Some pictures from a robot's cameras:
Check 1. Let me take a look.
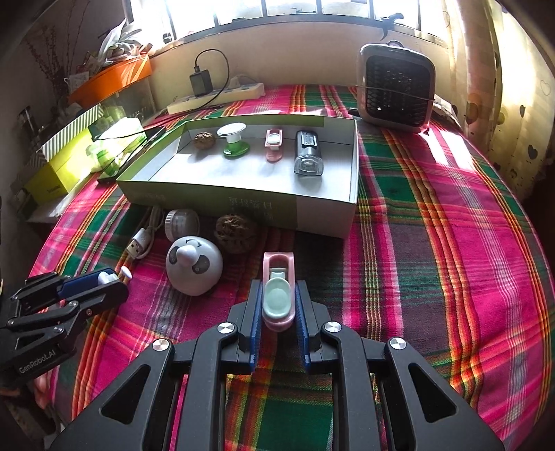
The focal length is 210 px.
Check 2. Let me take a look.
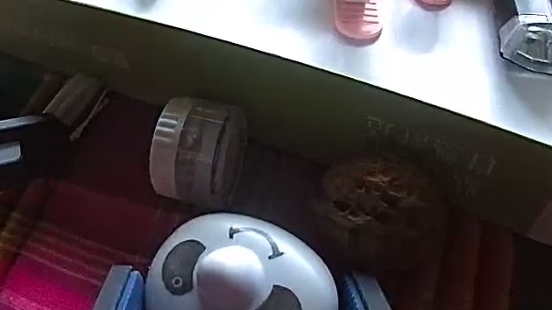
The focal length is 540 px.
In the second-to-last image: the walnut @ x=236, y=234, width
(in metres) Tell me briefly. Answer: To fit around the walnut @ x=236, y=234, the fingers should spread 0.029 m.
